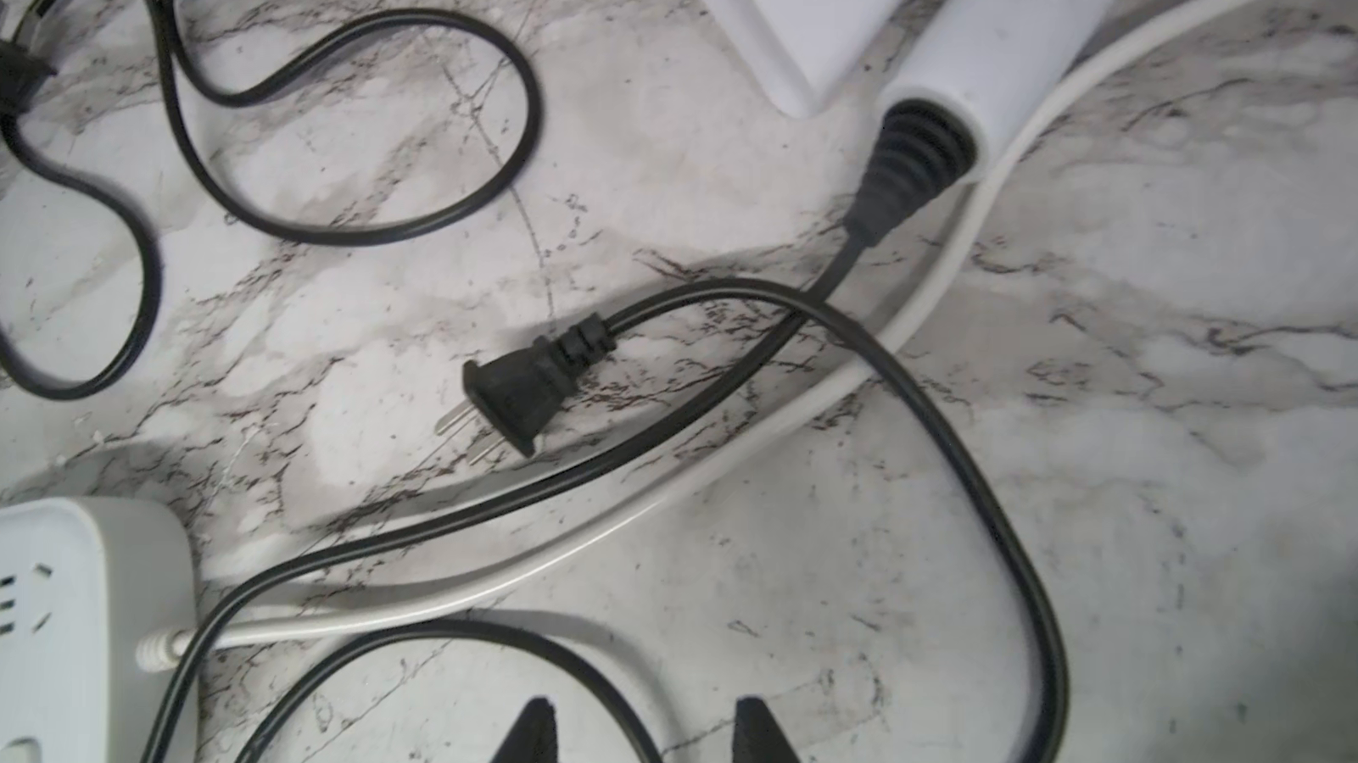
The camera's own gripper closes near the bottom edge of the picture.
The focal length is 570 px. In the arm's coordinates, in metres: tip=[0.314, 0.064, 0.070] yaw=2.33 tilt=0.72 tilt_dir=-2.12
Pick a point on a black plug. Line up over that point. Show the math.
Black plug: at (2, 74)
Where the gripper would land: (697, 672)
Gap right in the image ≈ -0.289 m
Gap up in the image ≈ 0.208 m
Image right, in the arm's axes = (cos(yaw), sin(yaw)) = (cos(2.33), sin(2.33)) = (-0.688, 0.725)
Image up, in the arm's axes = (-sin(yaw), cos(yaw)) = (-0.725, -0.688)
Move = gap right × image right + gap up × image up = -0.289 × (-0.688, 0.725) + 0.208 × (-0.725, -0.688) = (0.048, -0.353) m
Goal = tip + move = (0.314, 0.064) + (0.048, -0.353) = (0.362, -0.289) m
Length of the move = √(0.048² + (-0.353)²) = 0.356 m
Already lined up (within 0.02 m)? 0.356 ≥ 0.02, so no
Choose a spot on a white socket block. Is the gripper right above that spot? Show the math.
White socket block: at (8, 702)
Where the gripper would land: (697, 672)
Gap right in the image ≈ -0.194 m
Gap up in the image ≈ -0.013 m
Image right, in the arm's axes = (cos(yaw), sin(yaw)) = (cos(2.33), sin(2.33)) = (-0.688, 0.725)
Image up, in the arm's axes = (-sin(yaw), cos(yaw)) = (-0.725, -0.688)
Move = gap right × image right + gap up × image up = -0.194 × (-0.688, 0.725) + (-0.013) × (-0.725, -0.688) = (0.143, -0.132) m
Goal = tip + move = (0.314, 0.064) + (0.143, -0.132) = (0.457, -0.068) m
Length of the move = √(0.143² + (-0.132)²) = 0.195 m
Lined up (within 0.02 m)? 0.195 ≥ 0.02, so no
